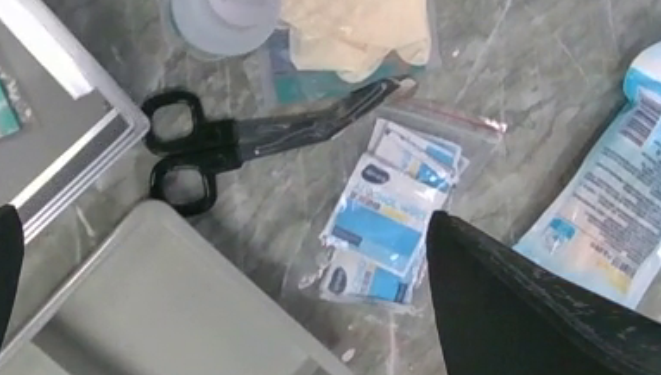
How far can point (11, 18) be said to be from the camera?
0.235m

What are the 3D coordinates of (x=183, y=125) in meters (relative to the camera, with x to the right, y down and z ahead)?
(-0.074, -0.031, 0.367)

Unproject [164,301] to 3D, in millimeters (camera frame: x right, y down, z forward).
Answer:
(-85, 58, 378)

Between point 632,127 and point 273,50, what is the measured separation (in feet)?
0.651

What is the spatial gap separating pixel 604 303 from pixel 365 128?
0.296 metres

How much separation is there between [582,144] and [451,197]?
0.285 feet

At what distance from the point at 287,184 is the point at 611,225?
0.607 feet

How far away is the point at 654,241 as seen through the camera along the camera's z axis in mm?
447

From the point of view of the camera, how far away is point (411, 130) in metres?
0.394

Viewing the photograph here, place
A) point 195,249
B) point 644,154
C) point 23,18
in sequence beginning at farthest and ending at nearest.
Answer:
point 644,154, point 195,249, point 23,18

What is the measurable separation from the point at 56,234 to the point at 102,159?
0.435ft

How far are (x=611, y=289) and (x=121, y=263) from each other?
275 millimetres

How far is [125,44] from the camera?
35.3 cm

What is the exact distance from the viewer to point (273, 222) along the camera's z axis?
390mm

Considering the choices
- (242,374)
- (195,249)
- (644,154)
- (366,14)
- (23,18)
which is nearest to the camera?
(23,18)

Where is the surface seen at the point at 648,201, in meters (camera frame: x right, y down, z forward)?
(0.176, 0.007, 0.437)

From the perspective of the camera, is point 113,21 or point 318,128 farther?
point 318,128

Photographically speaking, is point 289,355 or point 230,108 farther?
point 289,355

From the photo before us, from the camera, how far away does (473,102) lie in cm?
41.0

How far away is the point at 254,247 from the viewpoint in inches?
15.30

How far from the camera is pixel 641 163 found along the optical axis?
42.5 centimetres

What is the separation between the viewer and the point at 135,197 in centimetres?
36.6
